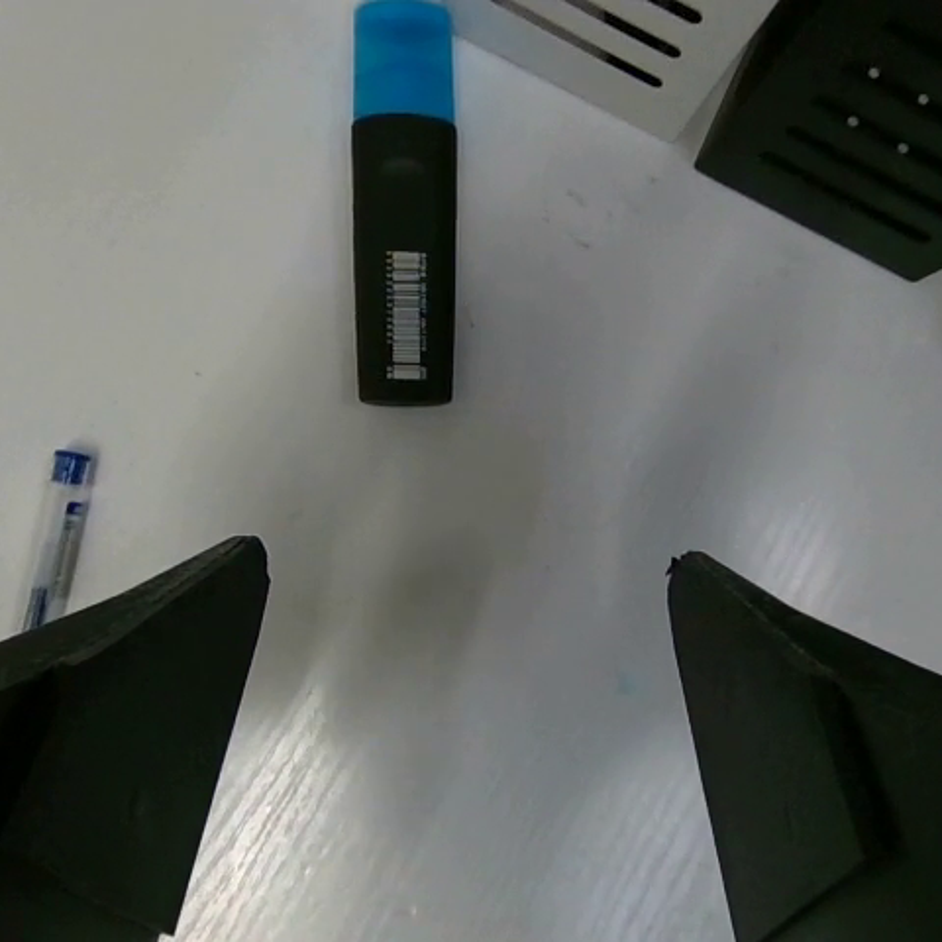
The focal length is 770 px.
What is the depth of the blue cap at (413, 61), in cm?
19.7
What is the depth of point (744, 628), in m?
0.106
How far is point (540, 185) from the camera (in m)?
0.214
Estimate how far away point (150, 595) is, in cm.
11.2
